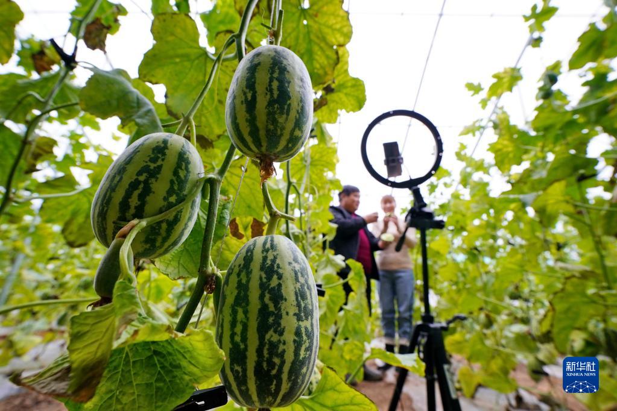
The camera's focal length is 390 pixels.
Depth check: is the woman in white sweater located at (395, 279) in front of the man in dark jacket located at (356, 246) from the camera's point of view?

no

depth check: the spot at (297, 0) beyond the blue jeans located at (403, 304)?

no

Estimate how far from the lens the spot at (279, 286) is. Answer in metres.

around 0.712 metres

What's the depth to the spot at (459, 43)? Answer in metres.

around 3.386 metres

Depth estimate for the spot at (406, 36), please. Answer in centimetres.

around 327.7 centimetres

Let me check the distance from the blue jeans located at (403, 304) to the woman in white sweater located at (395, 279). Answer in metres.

around 0.222 metres

